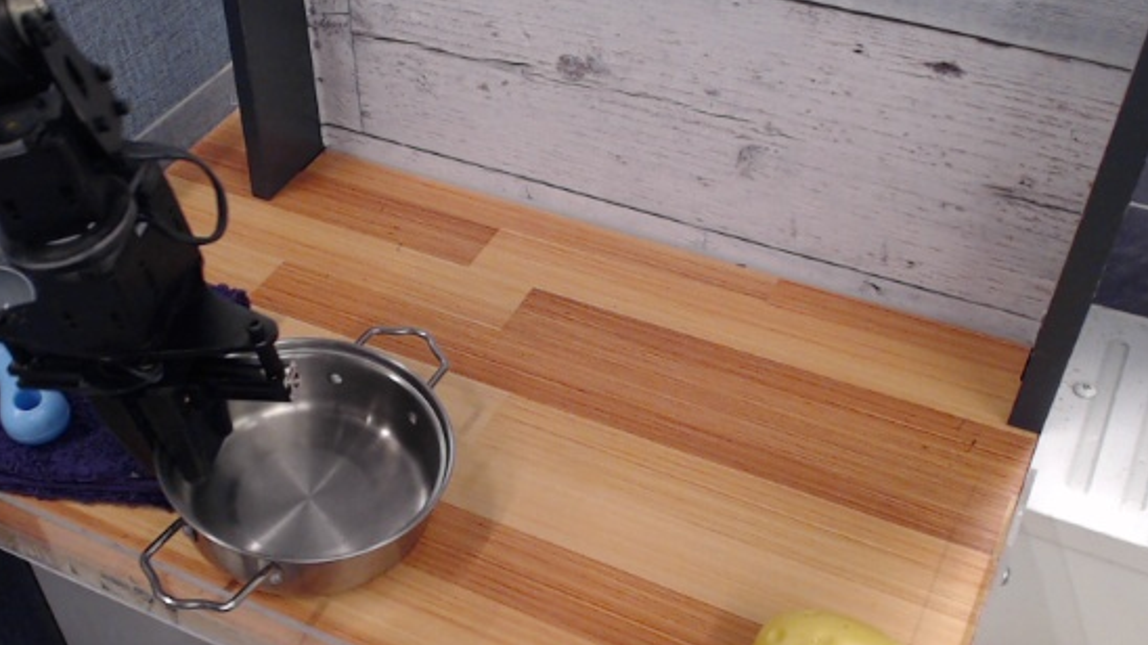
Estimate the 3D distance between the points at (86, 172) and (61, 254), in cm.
2.5
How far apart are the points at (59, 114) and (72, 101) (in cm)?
1.4
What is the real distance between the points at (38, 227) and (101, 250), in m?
0.018
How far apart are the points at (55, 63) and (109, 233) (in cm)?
5.5
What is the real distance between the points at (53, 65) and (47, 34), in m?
0.008
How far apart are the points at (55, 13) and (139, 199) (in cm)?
6.4
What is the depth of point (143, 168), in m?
0.386
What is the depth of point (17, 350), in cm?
42.5
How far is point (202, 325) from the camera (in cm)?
40.0
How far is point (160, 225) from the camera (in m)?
0.397
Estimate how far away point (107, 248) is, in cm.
36.4
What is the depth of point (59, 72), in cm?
32.7
